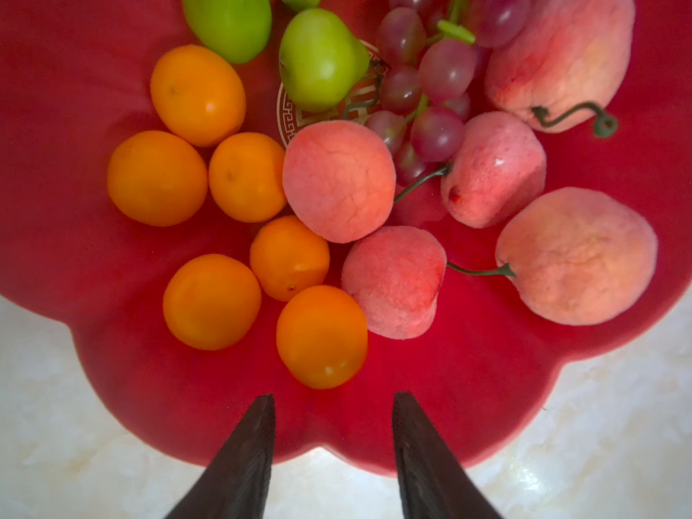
> Give me the range from the camera to the green pears at column 320, row 58. Roughly is fine.
From the viewpoint of this photo, the green pears at column 320, row 58 are 4 inches away.
> Is it the spot at column 638, row 326 or the spot at column 29, row 478 that's farther from the camera?
Between the spot at column 638, row 326 and the spot at column 29, row 478, the more distant from the lens is the spot at column 29, row 478.
> Depth to the spot at column 371, row 500, please. Roughly is fine.
From the look of it, the spot at column 371, row 500 is 6 inches from the camera.
